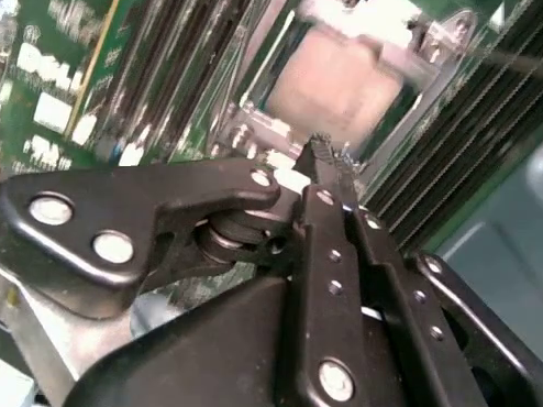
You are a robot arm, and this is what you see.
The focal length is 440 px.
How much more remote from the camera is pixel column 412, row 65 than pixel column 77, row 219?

Approx. 93 millimetres.

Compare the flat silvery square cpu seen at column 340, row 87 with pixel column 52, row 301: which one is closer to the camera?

Pixel column 52, row 301.

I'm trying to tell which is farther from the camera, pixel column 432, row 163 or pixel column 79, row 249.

Pixel column 432, row 163.

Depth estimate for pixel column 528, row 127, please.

Approx. 179 millimetres.

